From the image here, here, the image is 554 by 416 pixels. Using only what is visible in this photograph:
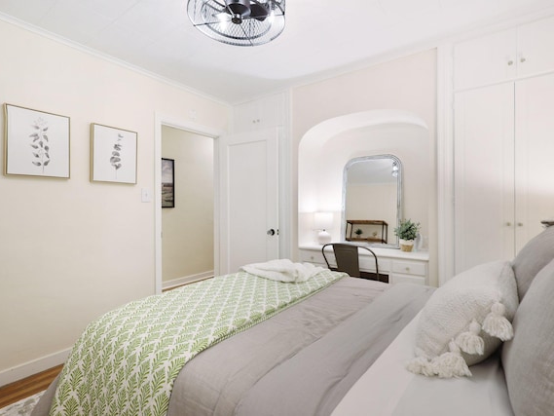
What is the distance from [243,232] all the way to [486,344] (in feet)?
9.36

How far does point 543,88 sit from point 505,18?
0.59 meters

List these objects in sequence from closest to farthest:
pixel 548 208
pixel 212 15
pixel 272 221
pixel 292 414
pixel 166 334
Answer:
pixel 292 414 → pixel 166 334 → pixel 212 15 → pixel 548 208 → pixel 272 221

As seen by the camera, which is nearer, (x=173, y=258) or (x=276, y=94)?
(x=276, y=94)

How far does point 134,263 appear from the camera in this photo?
2.87m

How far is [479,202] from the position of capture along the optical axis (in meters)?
2.38

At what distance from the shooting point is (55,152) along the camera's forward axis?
7.62 feet

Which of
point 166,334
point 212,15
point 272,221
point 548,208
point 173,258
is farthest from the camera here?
point 173,258

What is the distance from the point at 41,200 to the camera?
7.45 ft

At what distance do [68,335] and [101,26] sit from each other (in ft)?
7.95

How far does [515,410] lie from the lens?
0.67 metres

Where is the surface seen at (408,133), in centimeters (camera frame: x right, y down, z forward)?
(144, -81, 332)

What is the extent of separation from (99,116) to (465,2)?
2.95m

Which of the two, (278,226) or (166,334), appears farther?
(278,226)

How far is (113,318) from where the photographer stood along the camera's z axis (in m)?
1.33

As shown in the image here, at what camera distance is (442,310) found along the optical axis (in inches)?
37.7

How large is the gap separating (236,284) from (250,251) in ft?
5.40

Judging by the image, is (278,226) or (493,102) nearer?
(493,102)

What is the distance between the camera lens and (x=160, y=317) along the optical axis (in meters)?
1.31

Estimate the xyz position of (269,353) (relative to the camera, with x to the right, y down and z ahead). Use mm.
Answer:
(-27, 500, 1042)

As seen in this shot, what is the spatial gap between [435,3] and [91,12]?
238 centimetres

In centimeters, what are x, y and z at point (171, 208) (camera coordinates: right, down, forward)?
(-156, 1, 447)

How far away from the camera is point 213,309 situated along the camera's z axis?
1410mm
